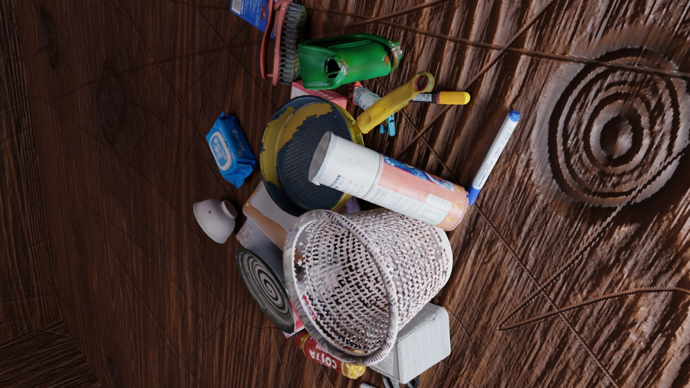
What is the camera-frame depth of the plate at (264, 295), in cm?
87.8
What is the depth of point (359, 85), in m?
0.769
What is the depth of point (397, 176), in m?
0.644
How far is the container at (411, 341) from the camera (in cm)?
79.6
